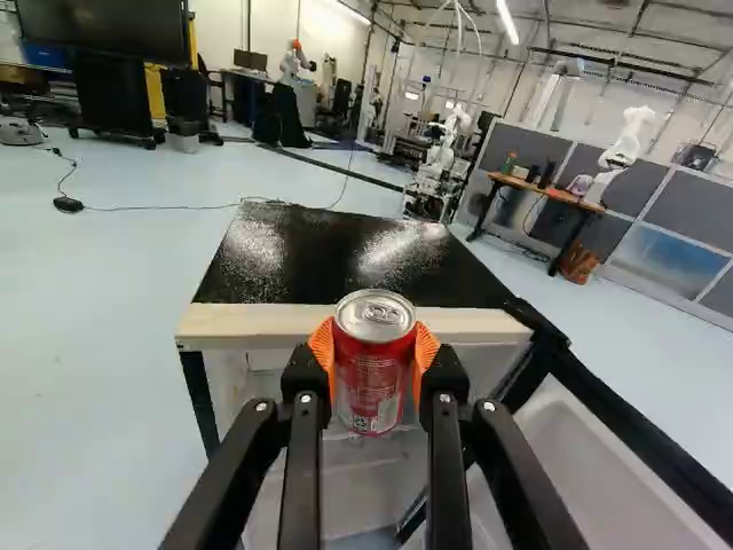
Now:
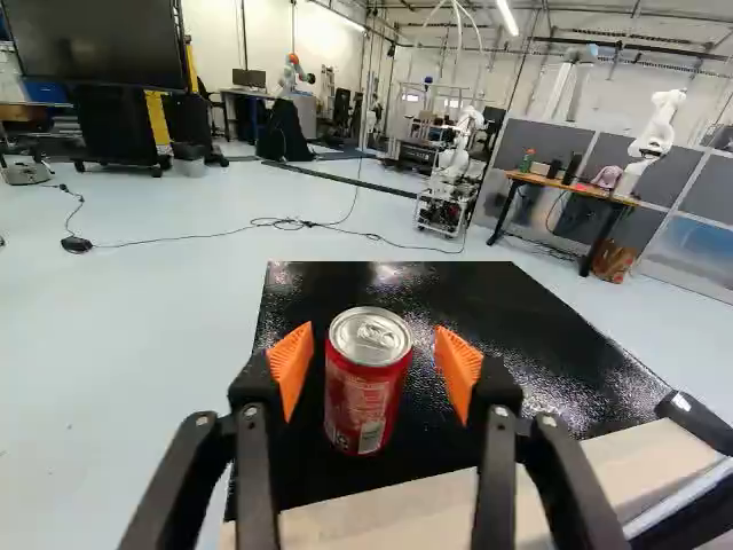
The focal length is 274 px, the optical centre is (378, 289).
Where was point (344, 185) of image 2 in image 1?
[334, 173]
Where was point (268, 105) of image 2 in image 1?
[268, 90]
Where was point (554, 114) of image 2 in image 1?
[541, 122]
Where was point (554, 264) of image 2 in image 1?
[527, 263]
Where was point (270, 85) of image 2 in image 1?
[271, 69]
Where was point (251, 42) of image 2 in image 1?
[255, 24]
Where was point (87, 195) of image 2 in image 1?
[80, 160]
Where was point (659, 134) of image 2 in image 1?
[625, 146]
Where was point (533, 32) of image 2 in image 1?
[533, 42]
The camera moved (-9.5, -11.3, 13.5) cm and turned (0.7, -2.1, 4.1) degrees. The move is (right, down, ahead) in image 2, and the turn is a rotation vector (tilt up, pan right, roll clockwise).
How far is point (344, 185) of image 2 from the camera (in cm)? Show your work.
In image 1: (334, 173)
Lens distortion: small
With the camera's turn undone = (334, 173) rotated by (-0.7, 2.1, -4.1) degrees = (336, 181)
Shift in x = 336 - 344 = -8 px, too small to triangulate
Depth by eye ≈ 424.3 cm
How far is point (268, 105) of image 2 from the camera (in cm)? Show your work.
In image 1: (268, 90)
Lens distortion: small
With the camera's turn undone = (268, 90) rotated by (-0.7, 2.1, -4.1) degrees = (267, 106)
Shift in x = 267 - 268 = -1 px, too small to triangulate
Depth by eye ≈ 562.5 cm
